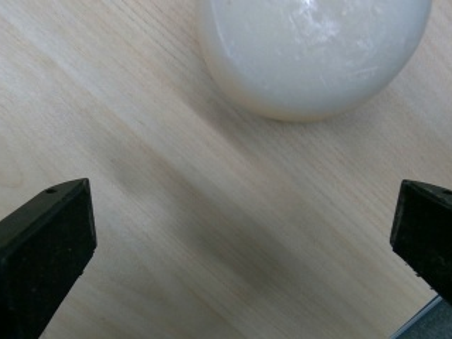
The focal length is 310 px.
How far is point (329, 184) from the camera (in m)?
0.13
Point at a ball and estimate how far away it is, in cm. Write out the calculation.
Pixel: (315, 50)
Edge pixels: (205, 61), (407, 61)
Apparent size = 407 − 205 = 202 px
Physical size ≈ 5.7 cm
Distance from the camera = focal length × physical size ÷ apparent size = 310 × 5.7 ÷ 202 = 8.7 cm
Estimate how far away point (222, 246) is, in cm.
13.2
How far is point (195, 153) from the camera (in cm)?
12.4
